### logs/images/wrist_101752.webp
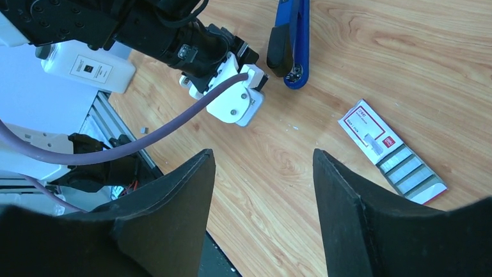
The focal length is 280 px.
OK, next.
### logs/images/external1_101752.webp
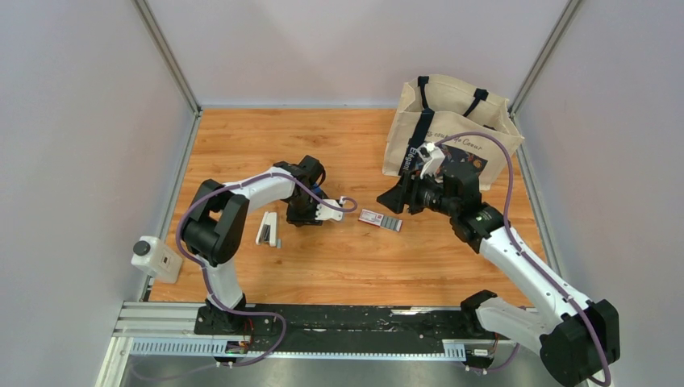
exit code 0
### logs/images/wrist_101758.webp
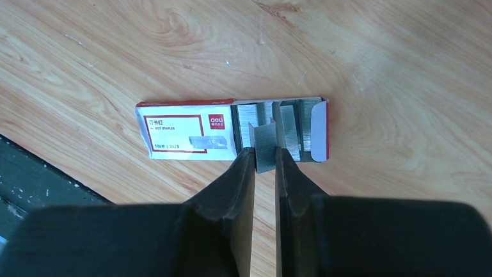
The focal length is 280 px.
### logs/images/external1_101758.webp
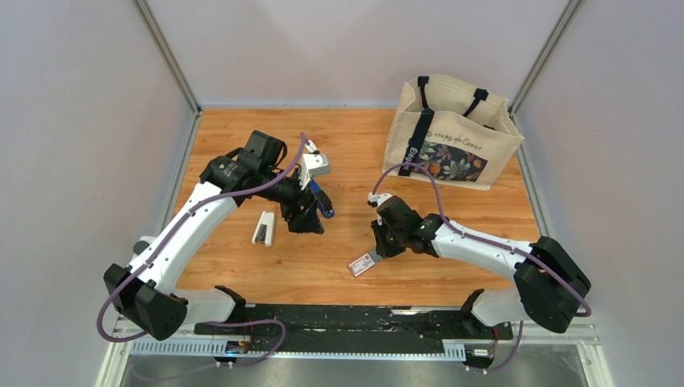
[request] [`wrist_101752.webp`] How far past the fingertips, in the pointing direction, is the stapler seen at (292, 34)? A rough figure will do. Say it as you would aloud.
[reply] two hundred thirty-three millimetres
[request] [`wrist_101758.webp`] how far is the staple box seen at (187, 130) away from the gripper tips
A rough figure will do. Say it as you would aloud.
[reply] fifty-eight millimetres
